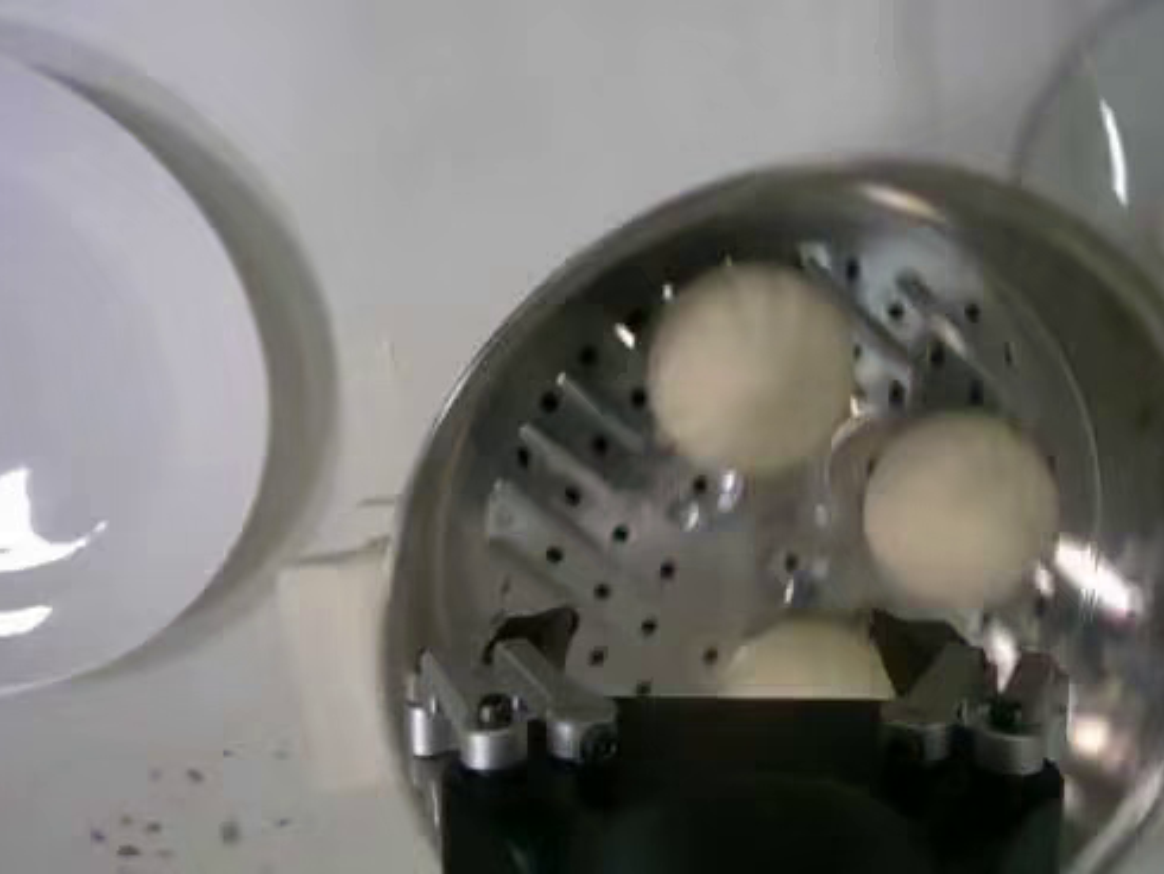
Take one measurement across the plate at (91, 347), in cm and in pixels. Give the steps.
Actual size ≈ 27.9 cm
Edge pixels: (93, 108), (93, 666)
Size in the image = 666 - 108 = 558 px
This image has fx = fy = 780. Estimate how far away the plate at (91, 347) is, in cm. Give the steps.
Depth = focal length * actual size / size in the image = 780 * 27.9 / 558 = 39.0 cm
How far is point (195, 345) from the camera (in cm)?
38.8
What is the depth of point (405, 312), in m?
0.42
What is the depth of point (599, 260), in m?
0.22
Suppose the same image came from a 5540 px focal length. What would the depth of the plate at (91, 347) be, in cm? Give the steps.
Depth = focal length * actual size / size in the image = 5540 * 27.9 / 558 = 277.0 cm
